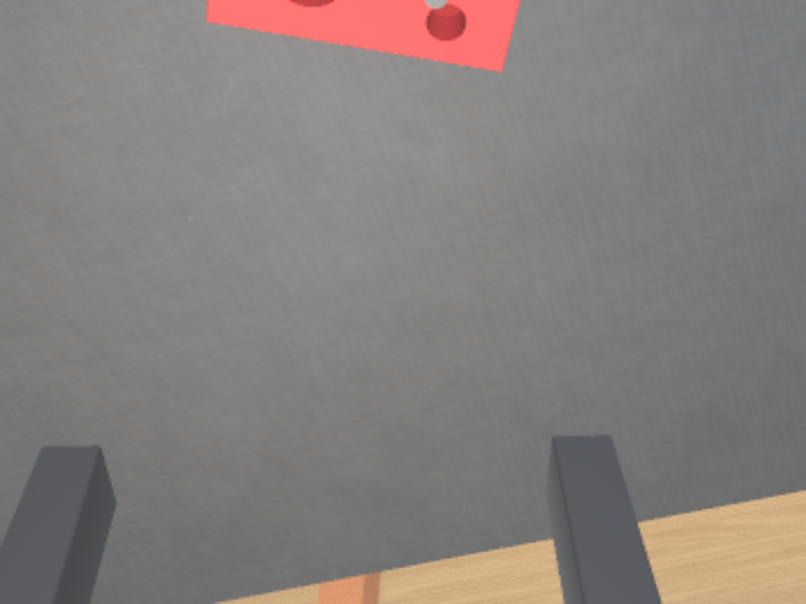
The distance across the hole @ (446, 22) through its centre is 0.6 inches.
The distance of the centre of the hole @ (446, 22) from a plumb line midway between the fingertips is 2.0 inches.
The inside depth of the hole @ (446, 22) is 0.9 inches.
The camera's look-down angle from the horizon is 49 degrees.
